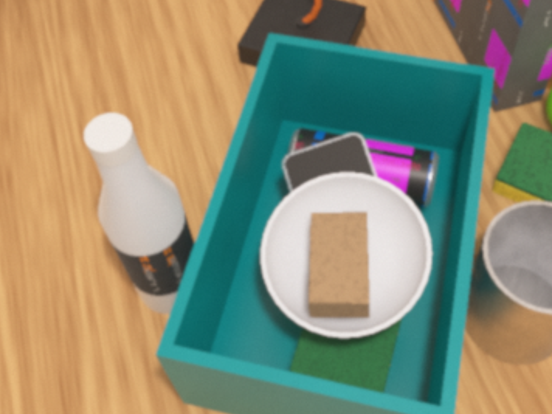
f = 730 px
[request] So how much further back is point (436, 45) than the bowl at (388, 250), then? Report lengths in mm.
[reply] 200 mm
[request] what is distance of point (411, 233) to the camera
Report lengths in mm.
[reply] 571 mm
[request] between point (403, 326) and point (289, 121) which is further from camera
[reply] Point (289, 121)
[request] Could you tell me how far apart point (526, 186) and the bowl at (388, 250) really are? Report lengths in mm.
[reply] 166 mm
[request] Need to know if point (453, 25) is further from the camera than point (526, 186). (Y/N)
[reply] Y
